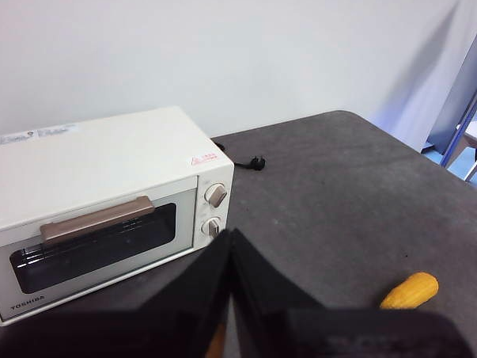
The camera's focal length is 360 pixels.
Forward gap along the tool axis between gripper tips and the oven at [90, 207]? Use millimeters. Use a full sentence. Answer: Along the tool axis, the oven at [90, 207] sits beyond the tool tip by 295 millimeters.
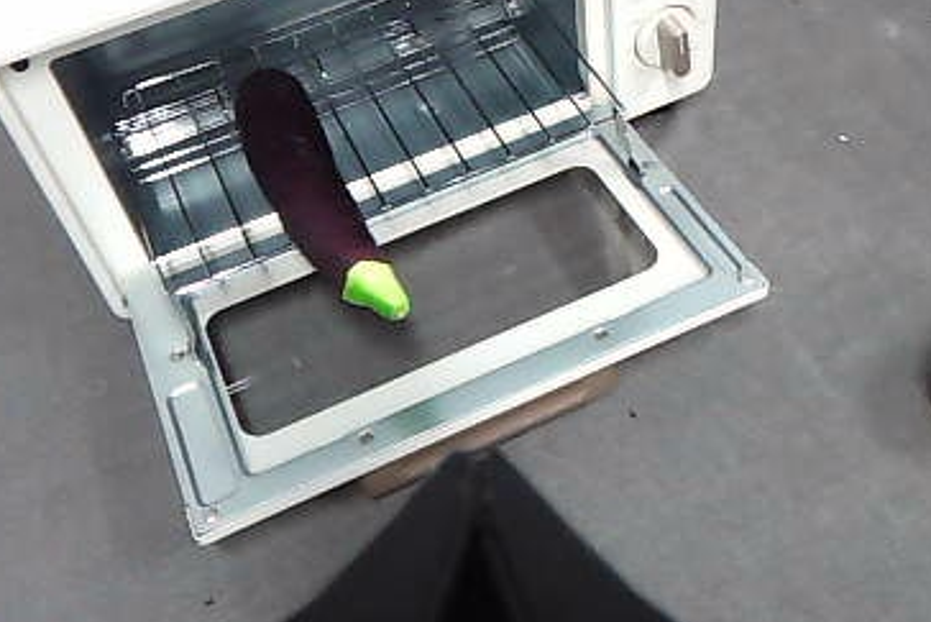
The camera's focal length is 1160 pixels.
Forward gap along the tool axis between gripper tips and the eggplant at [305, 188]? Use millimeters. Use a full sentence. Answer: Along the tool axis, the eggplant at [305, 188] sits beyond the tool tip by 407 millimeters.
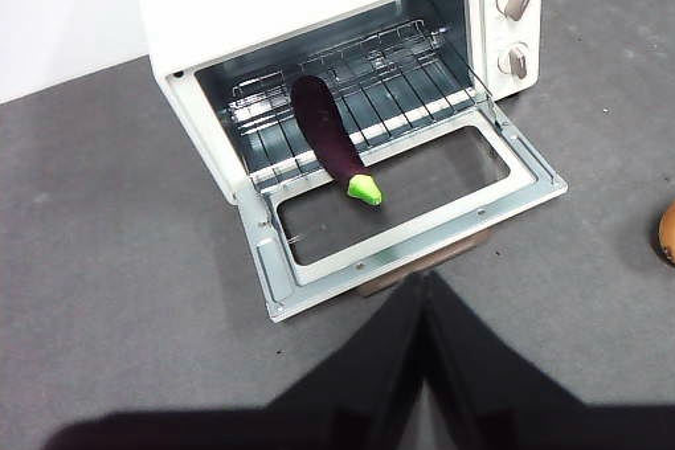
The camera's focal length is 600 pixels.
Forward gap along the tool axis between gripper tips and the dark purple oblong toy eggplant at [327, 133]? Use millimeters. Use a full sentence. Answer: Along the tool axis, the dark purple oblong toy eggplant at [327, 133] sits beyond the tool tip by 411 millimeters.
